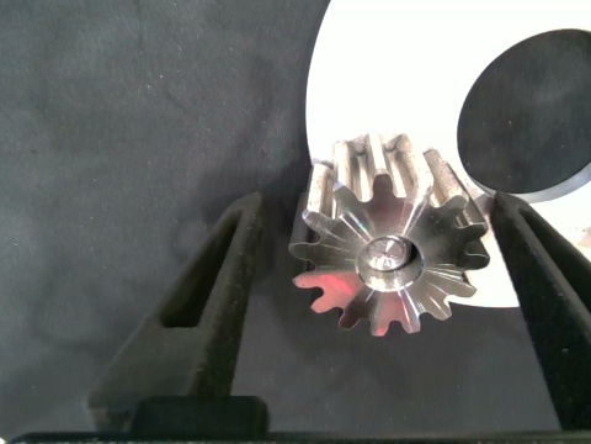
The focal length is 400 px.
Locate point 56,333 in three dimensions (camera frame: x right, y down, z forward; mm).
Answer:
(-101, 48, 182)

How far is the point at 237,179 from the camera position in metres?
0.134

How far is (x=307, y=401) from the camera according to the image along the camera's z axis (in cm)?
19.0

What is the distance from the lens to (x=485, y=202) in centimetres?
11.9

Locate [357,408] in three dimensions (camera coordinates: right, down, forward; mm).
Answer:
(30, 90, 189)

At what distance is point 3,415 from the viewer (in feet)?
0.707

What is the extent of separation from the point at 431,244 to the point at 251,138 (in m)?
0.064

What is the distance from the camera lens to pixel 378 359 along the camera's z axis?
171 mm

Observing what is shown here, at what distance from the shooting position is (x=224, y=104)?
0.401 ft

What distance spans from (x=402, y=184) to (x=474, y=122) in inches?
1.52

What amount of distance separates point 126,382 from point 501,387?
0.550 ft

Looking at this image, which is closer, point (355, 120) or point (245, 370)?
point (355, 120)

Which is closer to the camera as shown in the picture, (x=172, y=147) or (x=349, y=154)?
(x=349, y=154)

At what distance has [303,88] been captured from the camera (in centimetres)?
11.6

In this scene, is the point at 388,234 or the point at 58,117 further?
the point at 58,117

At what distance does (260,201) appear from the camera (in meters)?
0.124

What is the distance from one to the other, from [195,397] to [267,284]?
3.63 inches

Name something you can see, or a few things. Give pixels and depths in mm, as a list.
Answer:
- larger gear [387,252]: 105 mm
- white plate [360,74]: 110 mm
